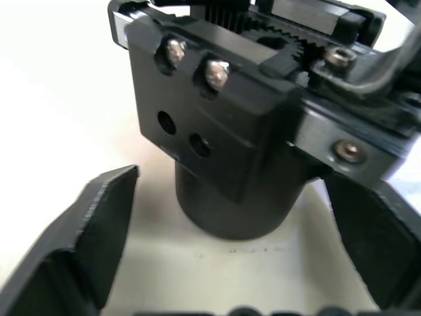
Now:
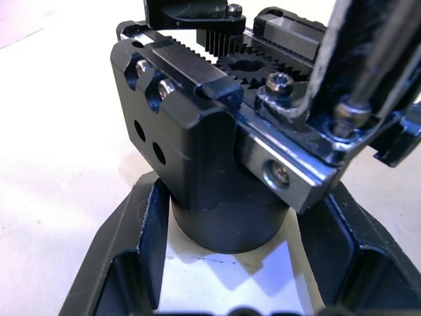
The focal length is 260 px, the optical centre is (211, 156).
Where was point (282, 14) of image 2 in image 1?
out of view
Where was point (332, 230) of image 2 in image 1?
on the gripper
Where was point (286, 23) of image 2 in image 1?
out of view
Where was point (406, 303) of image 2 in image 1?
on the gripper
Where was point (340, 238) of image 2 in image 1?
on the gripper
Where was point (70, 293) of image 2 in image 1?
on the gripper
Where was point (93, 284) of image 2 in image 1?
on the gripper
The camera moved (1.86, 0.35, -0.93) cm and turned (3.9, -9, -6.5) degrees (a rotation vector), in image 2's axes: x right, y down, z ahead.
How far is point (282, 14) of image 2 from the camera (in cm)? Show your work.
In image 1: out of view, so can't triangulate
Depth by eye ≈ 7.7 cm
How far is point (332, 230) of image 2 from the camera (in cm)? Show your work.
In image 1: it moves with the camera, so can't triangulate
Depth by eye ≈ 6.5 cm
